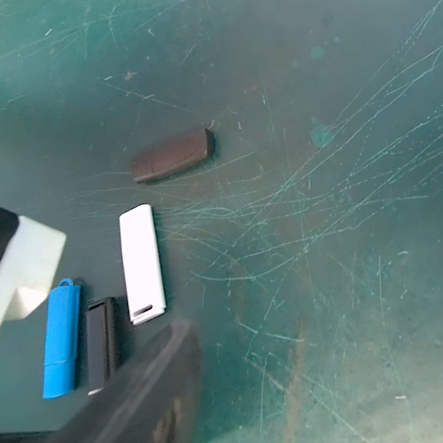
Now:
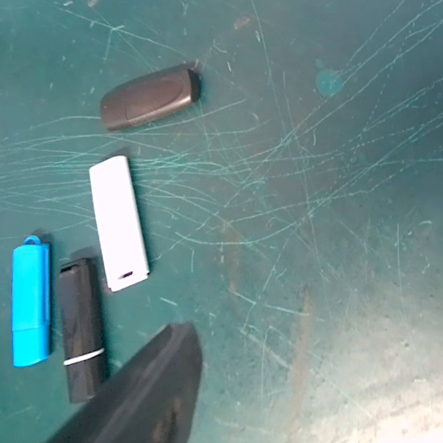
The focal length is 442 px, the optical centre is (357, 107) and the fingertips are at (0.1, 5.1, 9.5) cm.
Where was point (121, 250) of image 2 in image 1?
[143, 287]
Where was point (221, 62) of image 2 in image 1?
[233, 122]
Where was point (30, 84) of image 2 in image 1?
[72, 147]
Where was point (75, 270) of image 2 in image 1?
[101, 308]
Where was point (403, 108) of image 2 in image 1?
[383, 155]
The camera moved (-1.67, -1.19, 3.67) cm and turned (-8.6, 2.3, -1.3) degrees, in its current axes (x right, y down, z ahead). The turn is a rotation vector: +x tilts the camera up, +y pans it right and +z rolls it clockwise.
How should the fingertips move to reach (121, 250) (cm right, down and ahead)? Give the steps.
Match in image 1: (143, 287)
Lens distortion: small, but non-square pixels can throw off triangulation
Depth ~ 21.5 cm
Right of the camera ~ -11.5 cm
Down from the camera ~ 6.5 cm
Offset = (right, down, depth) - fingertips = (-11.5, 6.5, 21.5) - (0.1, 5.1, 9.5) = (-11.6, 1.4, 12.0) cm
Would the fingertips close on that exact spot? no
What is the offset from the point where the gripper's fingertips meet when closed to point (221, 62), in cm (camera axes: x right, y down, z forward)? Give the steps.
Match in image 1: (233, 122)
Lens distortion: small, but non-square pixels can throw off triangulation
Depth ~ 22.4 cm
Right of the camera ~ -6.9 cm
Down from the camera ~ -2.1 cm
Offset = (right, down, depth) - fingertips = (-6.9, -2.1, 22.4) - (0.1, 5.1, 9.5) = (-7.0, -7.2, 12.9) cm
Would the fingertips close on that exact spot? no
